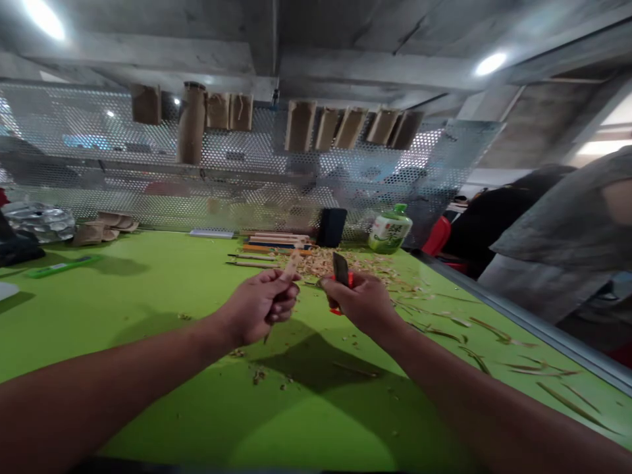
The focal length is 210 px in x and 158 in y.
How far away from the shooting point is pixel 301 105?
53.4 centimetres

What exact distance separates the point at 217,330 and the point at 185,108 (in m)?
0.638

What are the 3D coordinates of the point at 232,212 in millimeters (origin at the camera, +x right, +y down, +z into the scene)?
(-352, -141, 833)

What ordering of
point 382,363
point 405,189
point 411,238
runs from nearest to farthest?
point 382,363, point 405,189, point 411,238

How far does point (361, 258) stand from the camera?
695 mm

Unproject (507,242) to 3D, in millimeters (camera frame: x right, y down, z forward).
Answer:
(800, 34, 1159)

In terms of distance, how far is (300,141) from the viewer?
22.67 inches

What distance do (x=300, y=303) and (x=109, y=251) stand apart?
20.76 inches

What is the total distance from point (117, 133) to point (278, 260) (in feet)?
29.376

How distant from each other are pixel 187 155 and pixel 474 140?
77.2 centimetres

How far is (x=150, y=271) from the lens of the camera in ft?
1.294

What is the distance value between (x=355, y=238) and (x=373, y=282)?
23.30 inches

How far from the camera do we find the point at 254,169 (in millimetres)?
3977

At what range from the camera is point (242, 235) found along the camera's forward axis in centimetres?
68.4

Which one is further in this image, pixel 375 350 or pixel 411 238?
pixel 411 238

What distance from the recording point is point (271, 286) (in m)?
0.261

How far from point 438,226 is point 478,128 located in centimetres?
109.3

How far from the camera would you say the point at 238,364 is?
0.255 metres

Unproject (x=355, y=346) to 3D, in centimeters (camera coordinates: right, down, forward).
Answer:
(5.6, 22.2, 34.2)

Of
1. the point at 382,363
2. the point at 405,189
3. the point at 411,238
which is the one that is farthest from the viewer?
the point at 411,238

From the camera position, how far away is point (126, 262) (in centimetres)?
40.6
